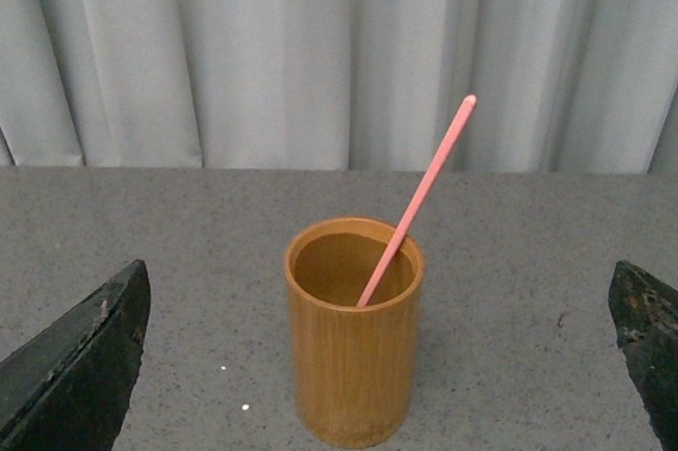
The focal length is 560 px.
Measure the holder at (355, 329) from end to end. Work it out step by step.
Physical size ≈ 14.9 cm
Edges: (354, 217), (354, 447)
Apparent size = 447 − 217 = 230 px
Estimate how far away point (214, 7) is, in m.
0.575
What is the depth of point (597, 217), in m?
0.576
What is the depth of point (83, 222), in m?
0.563
